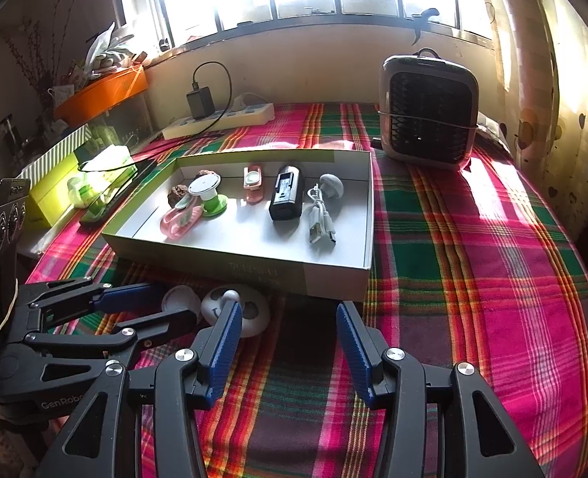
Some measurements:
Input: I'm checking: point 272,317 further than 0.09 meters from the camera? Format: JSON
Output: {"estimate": true}
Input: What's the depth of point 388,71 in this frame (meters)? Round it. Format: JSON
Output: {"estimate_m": 0.21}
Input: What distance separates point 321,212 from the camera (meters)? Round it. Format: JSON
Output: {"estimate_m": 0.19}
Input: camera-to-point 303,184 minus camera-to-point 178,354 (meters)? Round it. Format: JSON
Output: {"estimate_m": 0.16}
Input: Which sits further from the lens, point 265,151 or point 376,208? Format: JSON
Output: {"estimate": "point 265,151"}
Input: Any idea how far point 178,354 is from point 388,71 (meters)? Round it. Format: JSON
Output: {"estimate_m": 0.30}
